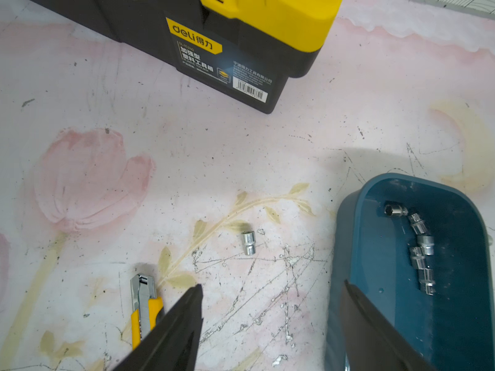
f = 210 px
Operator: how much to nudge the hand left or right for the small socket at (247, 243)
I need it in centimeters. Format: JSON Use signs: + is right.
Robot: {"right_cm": -2.7}
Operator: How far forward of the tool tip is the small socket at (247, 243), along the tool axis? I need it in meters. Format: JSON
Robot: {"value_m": 0.115}
